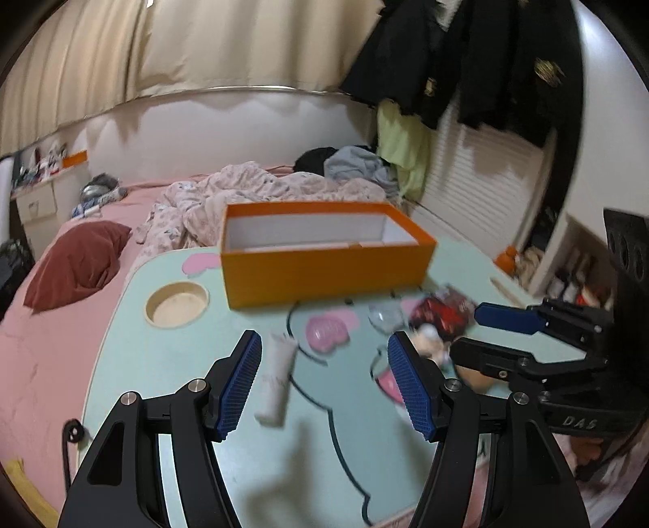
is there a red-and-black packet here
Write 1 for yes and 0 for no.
1
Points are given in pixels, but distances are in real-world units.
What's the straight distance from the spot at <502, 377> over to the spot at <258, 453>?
15.7 centimeters.
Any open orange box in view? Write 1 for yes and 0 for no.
1
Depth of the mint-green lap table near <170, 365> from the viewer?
17.6 centimeters.
